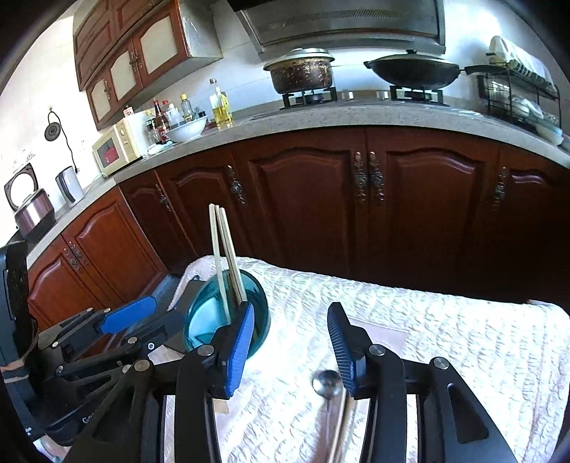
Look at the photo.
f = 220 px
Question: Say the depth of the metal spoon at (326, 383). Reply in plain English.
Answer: I'd say 26.4 cm.

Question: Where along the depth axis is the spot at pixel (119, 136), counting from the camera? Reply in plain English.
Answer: I'd estimate 86.1 cm.

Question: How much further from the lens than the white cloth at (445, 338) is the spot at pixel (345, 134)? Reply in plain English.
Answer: The gap is 24.0 cm.

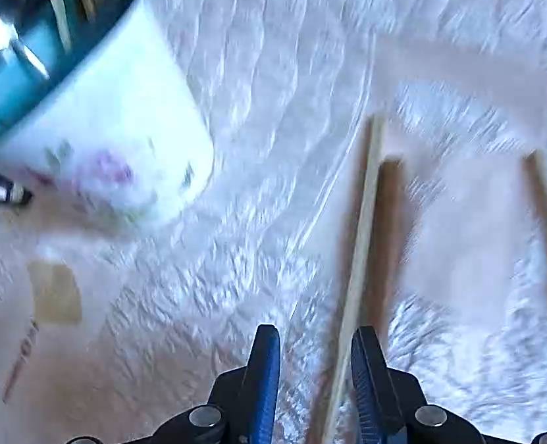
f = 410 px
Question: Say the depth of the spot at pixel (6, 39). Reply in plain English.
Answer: I'd say 11.6 cm.

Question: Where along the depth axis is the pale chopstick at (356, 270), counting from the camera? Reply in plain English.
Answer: I'd estimate 17.7 cm.

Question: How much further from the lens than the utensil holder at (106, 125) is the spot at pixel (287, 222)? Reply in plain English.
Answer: The gap is 4.2 cm.

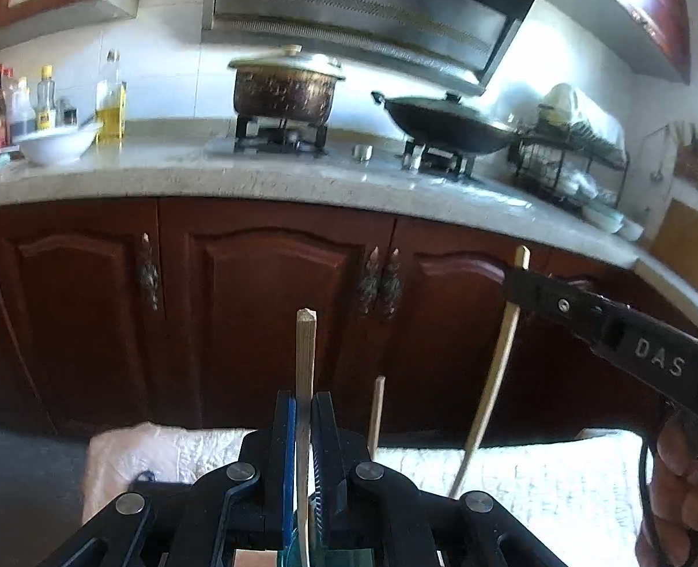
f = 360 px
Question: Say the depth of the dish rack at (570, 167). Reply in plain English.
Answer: I'd say 101.4 cm.

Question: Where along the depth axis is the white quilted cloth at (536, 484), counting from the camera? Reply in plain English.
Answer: I'd estimate 37.2 cm.

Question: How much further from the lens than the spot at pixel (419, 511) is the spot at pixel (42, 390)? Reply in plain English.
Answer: The gap is 54.0 cm.

